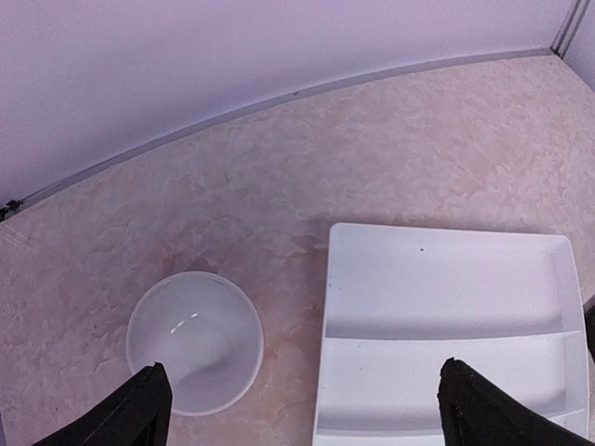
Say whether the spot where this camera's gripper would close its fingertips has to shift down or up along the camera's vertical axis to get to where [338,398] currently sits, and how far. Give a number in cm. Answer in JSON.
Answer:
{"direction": "down", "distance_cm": 10.1}

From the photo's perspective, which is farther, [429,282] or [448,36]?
[448,36]

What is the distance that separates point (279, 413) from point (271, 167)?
0.260 m

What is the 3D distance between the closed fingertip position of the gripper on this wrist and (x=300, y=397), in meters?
0.194

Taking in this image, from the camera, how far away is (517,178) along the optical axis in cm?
34.9

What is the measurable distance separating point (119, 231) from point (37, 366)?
0.198 m

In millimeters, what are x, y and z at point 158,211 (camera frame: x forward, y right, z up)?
(356, -162, 14)

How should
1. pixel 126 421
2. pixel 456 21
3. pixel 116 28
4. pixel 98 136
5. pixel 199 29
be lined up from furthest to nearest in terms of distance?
pixel 456 21, pixel 98 136, pixel 199 29, pixel 116 28, pixel 126 421

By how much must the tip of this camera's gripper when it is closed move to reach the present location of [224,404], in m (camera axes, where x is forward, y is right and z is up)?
(0.115, -0.055, -0.080)

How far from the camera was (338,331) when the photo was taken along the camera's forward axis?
0.934ft

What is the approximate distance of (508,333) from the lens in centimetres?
26.7

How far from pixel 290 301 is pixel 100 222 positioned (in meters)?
0.253

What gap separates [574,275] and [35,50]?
64.2 centimetres

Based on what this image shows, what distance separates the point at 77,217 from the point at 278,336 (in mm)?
300

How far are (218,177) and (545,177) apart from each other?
42.1 centimetres

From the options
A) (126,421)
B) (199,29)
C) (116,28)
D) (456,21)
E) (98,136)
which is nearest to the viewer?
(126,421)

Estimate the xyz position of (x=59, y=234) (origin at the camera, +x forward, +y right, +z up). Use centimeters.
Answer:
(35.2, -31.2, -1.4)

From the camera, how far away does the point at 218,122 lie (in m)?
0.419

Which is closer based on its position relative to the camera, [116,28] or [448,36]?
[116,28]

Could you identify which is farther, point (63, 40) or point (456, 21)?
point (456, 21)

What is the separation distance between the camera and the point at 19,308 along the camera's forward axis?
0.306 m

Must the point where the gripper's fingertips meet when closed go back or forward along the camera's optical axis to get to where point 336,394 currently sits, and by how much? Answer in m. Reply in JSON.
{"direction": "forward", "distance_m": 0.164}

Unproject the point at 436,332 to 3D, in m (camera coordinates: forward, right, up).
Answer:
(0.276, 0.128, -0.101)

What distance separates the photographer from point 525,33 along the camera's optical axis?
47.2 cm

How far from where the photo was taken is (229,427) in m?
0.249

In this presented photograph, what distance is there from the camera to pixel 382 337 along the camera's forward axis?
279 mm

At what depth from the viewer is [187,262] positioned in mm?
326
